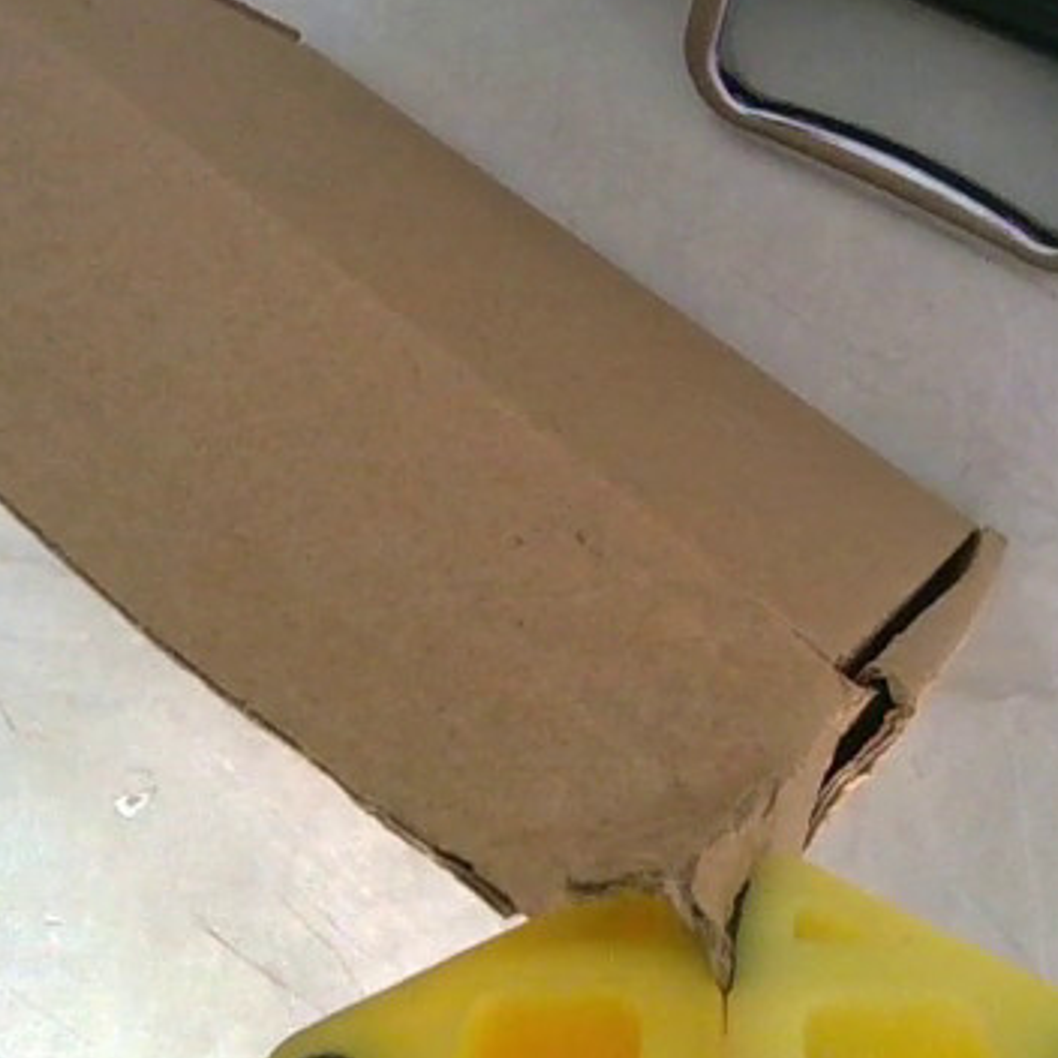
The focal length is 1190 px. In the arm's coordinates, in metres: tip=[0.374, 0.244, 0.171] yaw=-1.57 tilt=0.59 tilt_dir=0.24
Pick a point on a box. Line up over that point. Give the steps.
Box: at (269, 425)
Spot straight below the gripper: (837, 738)
Gap right in the picture ≈ -0.042 m
Gap up in the picture ≈ 0.043 m
Picture right, in the arm's axes = (cos(yaw), sin(yaw)) = (cos(-1.57), sin(-1.57)) = (0.001, -1.000)
Picture up, in the arm's axes = (-sin(yaw), cos(yaw)) = (1.000, 0.001)
Move = gap right × picture right + gap up × picture up = -0.042 × (0.001, -1.000) + 0.043 × (1.000, 0.001) = (0.043, 0.042) m
Target = tip + move = (0.374, 0.244) + (0.043, 0.042) = (0.417, 0.286) m
Distance to move = √(0.043² + 0.042²) = 0.060 m
Lined up already (within 0.02 m)? 0.060 ≥ 0.02, so no
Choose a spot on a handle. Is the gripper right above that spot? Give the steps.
Handle: at (891, 166)
Spot straight below the gripper: (837, 738)
Gap right in the picture ≈ 0.015 m
Gap up in the picture ≈ 0.117 m
Picture right, in the arm's axes = (cos(yaw), sin(yaw)) = (cos(-1.57), sin(-1.57)) = (0.001, -1.000)
Picture up, in the arm's axes = (-sin(yaw), cos(yaw)) = (1.000, 0.001)
Move = gap right × picture right + gap up × picture up = 0.015 × (0.001, -1.000) + 0.117 × (1.000, 0.001) = (0.117, -0.015) m
Target = tip + move = (0.374, 0.244) + (0.117, -0.015) = (0.491, 0.229) m
Distance to move = √(0.117² + (-0.015)²) = 0.118 m
Lined up (within 0.02 m)? 0.118 ≥ 0.02, so no
